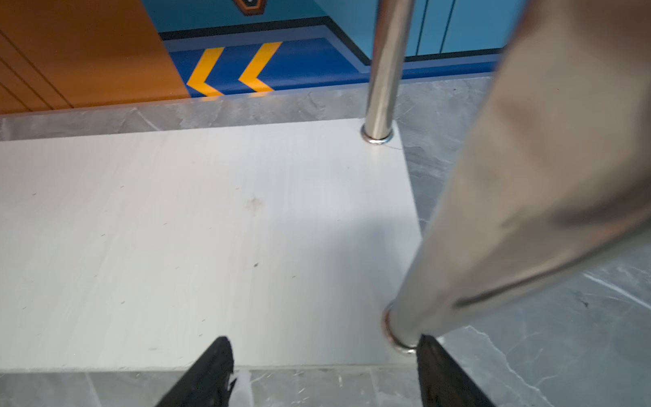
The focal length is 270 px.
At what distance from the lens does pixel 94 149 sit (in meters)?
0.270

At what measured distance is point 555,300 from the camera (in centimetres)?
23.6

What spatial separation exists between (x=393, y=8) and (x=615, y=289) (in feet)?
0.931

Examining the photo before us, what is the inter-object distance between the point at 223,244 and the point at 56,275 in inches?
4.99

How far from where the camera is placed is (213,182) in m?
0.240

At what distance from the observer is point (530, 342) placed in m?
0.222

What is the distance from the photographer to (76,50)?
374 millimetres

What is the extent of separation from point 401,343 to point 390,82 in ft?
0.552

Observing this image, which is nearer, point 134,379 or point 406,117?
point 134,379

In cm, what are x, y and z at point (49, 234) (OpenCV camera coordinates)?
(-22.8, 2.4, 22.4)

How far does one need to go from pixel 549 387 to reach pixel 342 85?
0.402m

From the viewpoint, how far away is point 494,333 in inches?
8.94

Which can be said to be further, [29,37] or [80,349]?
[29,37]

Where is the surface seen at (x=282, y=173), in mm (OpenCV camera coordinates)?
(-38, -25, 240)

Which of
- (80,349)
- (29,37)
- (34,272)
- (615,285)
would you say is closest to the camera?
(80,349)

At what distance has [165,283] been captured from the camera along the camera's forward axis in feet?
0.645

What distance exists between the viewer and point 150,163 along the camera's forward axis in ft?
0.837

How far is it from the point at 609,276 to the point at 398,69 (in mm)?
252

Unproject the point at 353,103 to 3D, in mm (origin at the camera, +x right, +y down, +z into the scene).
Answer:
(38, -132, 377)

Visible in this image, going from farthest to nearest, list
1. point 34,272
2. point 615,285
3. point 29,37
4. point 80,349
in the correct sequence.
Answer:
point 29,37 > point 615,285 > point 34,272 > point 80,349

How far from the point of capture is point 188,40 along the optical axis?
37.0cm

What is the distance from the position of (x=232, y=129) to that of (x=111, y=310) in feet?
0.558

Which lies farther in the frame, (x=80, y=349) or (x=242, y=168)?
(x=242, y=168)
